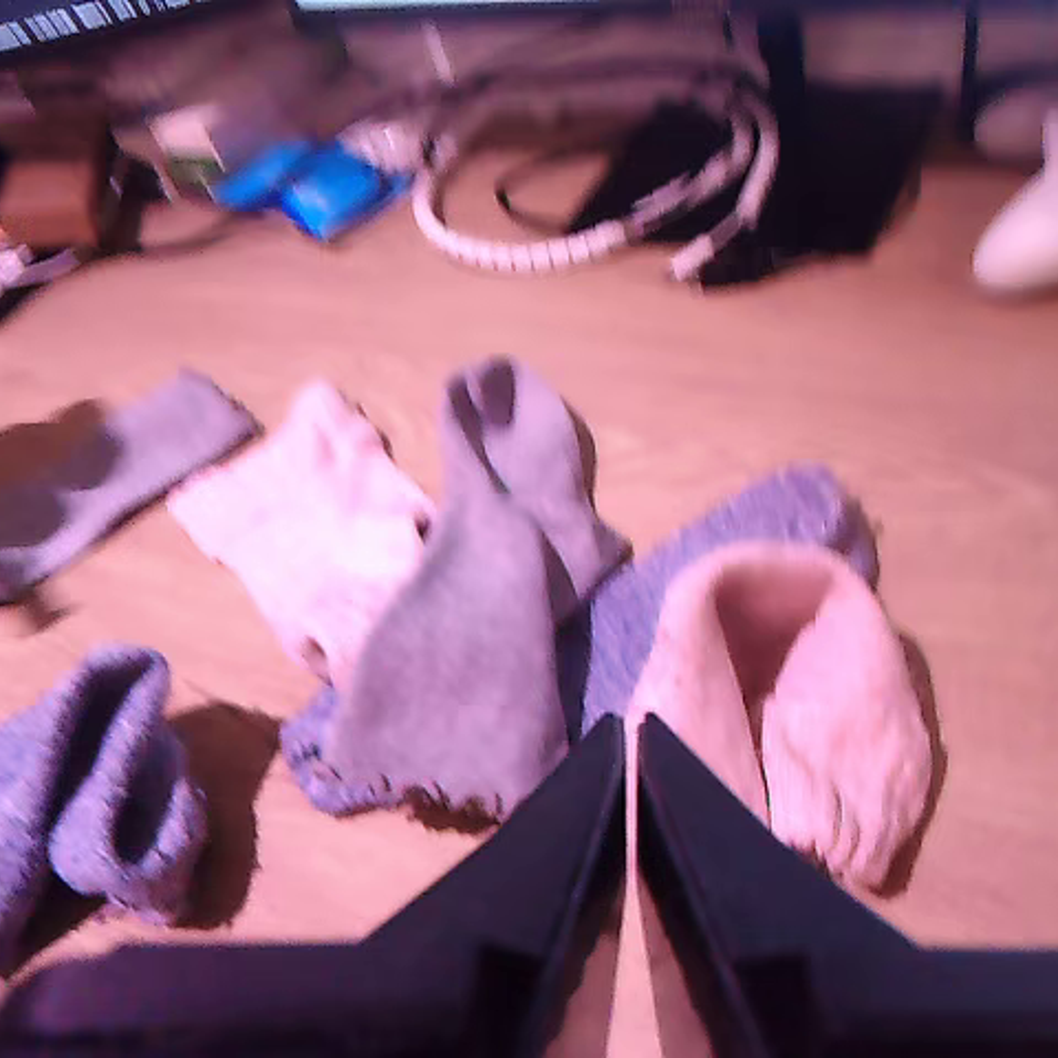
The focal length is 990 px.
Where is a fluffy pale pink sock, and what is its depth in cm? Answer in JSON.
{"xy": [314, 516], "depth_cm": 45.9}
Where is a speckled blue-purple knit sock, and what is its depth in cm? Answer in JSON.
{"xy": [78, 783], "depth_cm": 33.4}
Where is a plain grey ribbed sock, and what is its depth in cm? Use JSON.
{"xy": [450, 715], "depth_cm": 31.8}
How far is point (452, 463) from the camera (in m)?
0.412
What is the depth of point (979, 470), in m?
0.399
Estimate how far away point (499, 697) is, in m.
0.321
